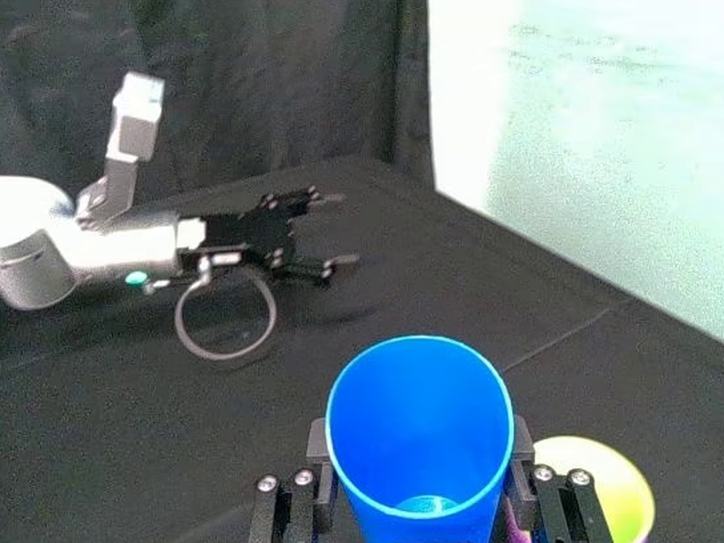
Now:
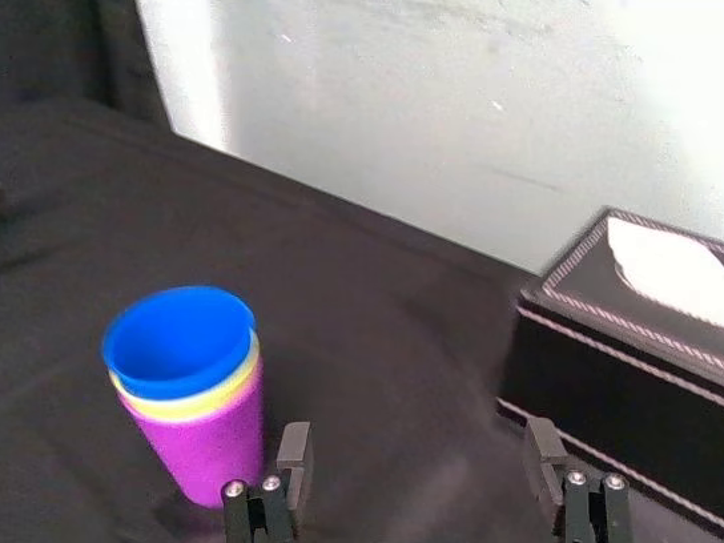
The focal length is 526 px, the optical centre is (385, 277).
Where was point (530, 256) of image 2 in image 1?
out of view
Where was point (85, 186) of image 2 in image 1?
[387, 249]
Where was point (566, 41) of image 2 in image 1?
out of view
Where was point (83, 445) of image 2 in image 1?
hidden
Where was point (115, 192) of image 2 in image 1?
[413, 257]
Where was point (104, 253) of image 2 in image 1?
[411, 320]
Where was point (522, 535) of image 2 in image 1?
out of view
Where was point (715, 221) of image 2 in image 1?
out of view
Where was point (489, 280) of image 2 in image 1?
out of view
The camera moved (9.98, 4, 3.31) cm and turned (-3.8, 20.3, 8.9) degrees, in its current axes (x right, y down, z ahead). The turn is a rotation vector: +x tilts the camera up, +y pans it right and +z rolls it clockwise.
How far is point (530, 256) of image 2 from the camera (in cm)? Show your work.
In image 1: out of view, so can't triangulate
Depth by eye ≈ 76.0 cm
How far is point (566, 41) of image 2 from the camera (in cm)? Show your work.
In image 1: out of view, so can't triangulate
Depth by eye ≈ 59.5 cm
